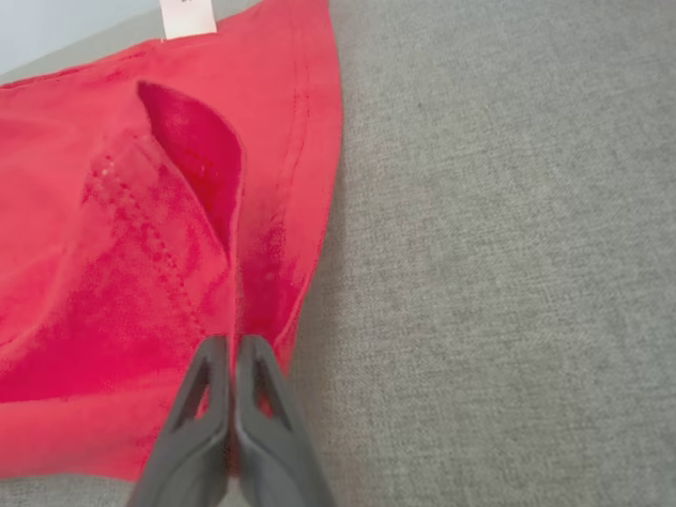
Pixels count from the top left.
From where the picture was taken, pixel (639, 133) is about 6.1 inches away.
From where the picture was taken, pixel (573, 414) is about 4.5 inches away.
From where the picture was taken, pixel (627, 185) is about 5.7 inches away.
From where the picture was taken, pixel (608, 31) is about 7.1 inches away.
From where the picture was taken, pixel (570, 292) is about 5.2 inches away.
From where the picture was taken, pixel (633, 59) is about 6.7 inches away.
